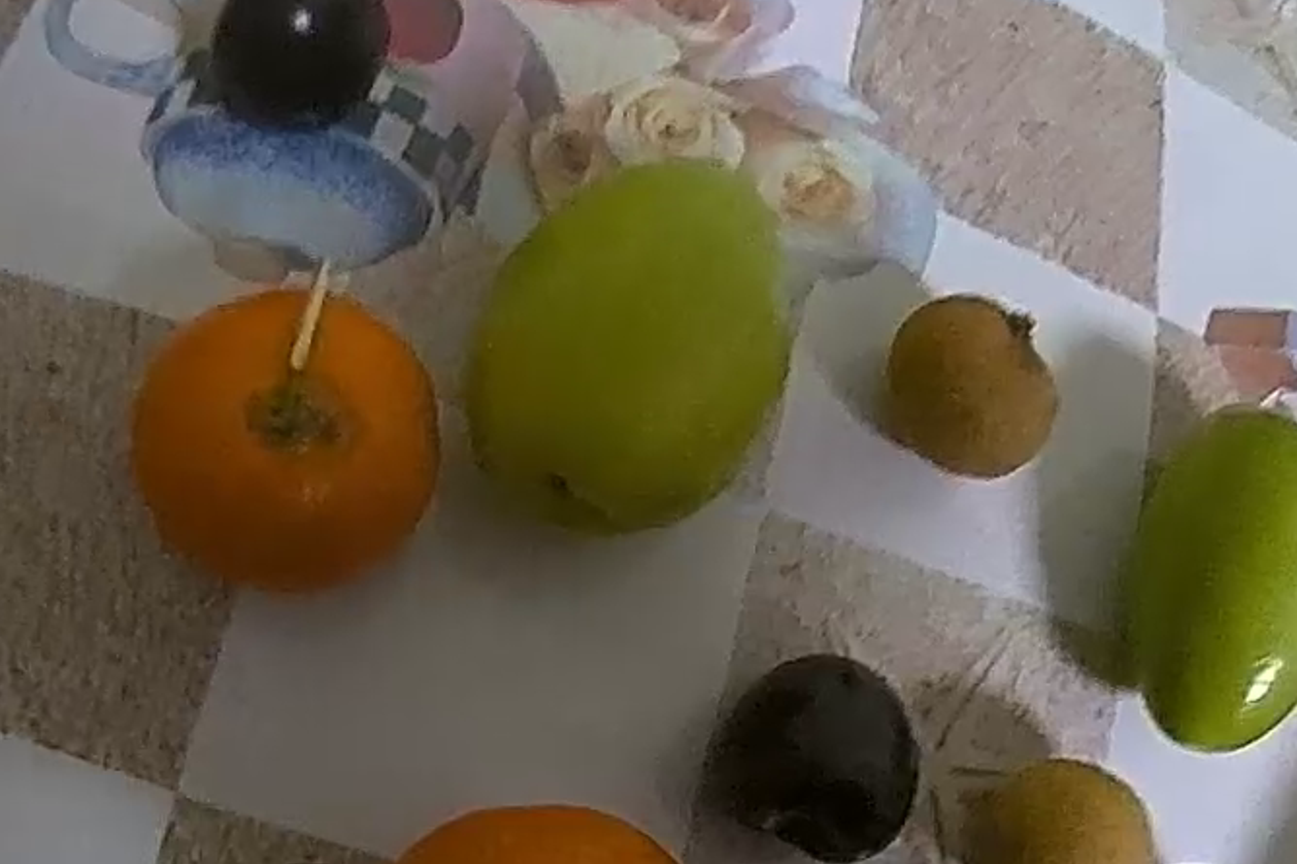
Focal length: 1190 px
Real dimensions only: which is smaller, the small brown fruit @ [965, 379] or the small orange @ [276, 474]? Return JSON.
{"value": "small brown fruit"}
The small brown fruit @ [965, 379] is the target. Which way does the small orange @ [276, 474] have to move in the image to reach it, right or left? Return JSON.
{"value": "right"}
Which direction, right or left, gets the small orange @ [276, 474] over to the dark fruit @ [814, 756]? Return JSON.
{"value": "right"}
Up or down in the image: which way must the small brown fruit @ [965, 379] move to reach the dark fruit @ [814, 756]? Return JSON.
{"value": "down"}
